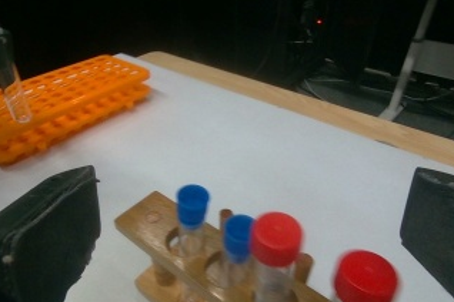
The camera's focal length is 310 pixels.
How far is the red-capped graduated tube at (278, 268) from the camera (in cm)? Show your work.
Real size ~ 1.6 cm
Edge pixels: (254, 265), (293, 271)
Size in pixels = sqrt((293 - 254)**2 + (271 - 265)**2) = 39 px
Depth = focal length * real size / size in pixels = 310 * 1.6 / 39 = 12.7 cm
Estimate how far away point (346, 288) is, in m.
0.106
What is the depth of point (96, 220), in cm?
8.4
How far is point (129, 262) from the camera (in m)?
0.263
